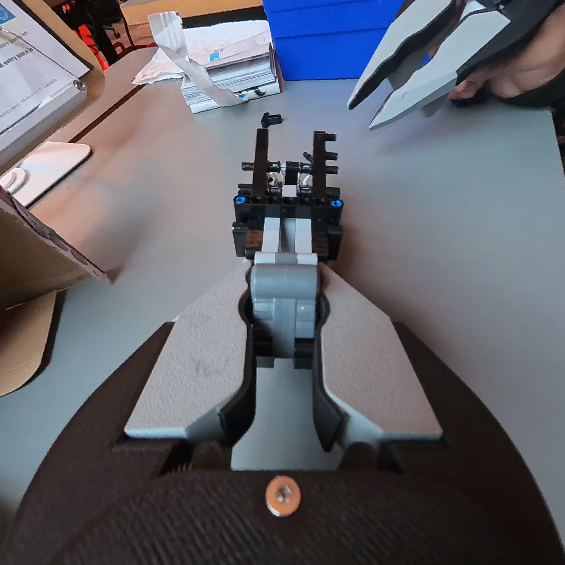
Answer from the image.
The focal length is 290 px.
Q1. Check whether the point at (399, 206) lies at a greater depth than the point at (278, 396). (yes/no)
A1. Yes.

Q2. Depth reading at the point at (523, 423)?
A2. Roughly 139 mm from the viewpoint.

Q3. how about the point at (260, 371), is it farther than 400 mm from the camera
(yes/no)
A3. No.

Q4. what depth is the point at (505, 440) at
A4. It's roughly 60 mm from the lens.

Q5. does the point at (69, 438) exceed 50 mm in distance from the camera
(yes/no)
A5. Yes.

